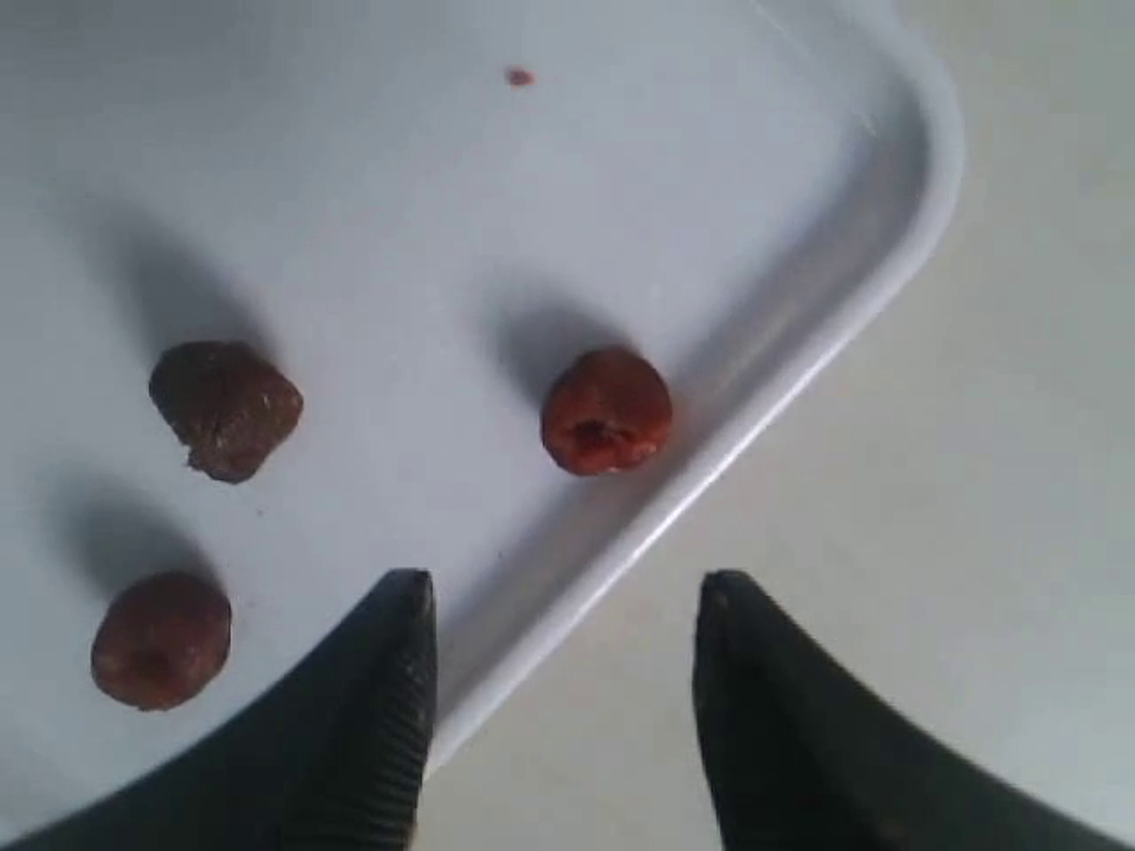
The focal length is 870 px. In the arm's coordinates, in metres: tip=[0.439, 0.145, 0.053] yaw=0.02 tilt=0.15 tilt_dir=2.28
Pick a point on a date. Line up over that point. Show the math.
Date: at (609, 410)
Where the gripper would land: (597, 474)
Error right in the image ≈ 0.002 m
Error up in the image ≈ 0.019 m
Image right, in the arm's axes = (cos(yaw), sin(yaw)) = (cos(0.02), sin(0.02)) = (1.000, 0.020)
Image up, in the arm's axes = (-sin(yaw), cos(yaw)) = (-0.020, 1.000)
Move = error right × image right + error up × image up = 0.002 × (1.000, 0.020) + 0.019 × (-0.020, 1.000) = (0.002, 0.019) m
New position = tip + move = (0.439, 0.145) + (0.002, 0.019) = (0.441, 0.164) m
Length of the move = √(0.002² + 0.019²) = 0.019 m
Already lined up (within 0.02 m)? 0.019 < 0.02, so yes
